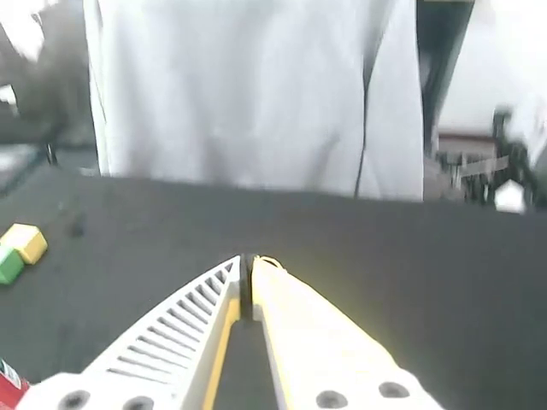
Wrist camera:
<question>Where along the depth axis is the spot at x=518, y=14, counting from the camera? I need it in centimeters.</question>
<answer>129.3 centimeters</answer>
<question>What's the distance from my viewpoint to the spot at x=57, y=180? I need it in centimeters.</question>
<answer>63.3 centimeters</answer>
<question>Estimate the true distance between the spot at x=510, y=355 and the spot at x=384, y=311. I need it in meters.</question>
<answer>0.118 meters</answer>
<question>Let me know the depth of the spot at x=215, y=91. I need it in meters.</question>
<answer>0.549 meters</answer>
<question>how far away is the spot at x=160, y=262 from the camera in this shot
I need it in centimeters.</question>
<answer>48.0 centimeters</answer>
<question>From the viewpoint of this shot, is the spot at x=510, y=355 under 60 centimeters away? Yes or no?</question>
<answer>Yes</answer>
